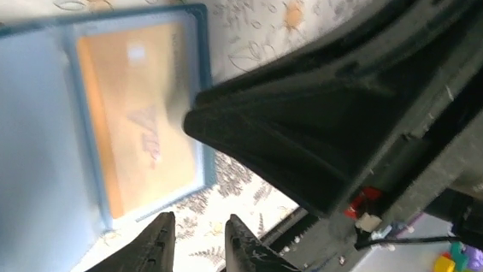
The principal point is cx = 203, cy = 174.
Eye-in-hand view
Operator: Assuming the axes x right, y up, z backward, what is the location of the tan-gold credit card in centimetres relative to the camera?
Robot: (-3.1, 5.0, -16.5)
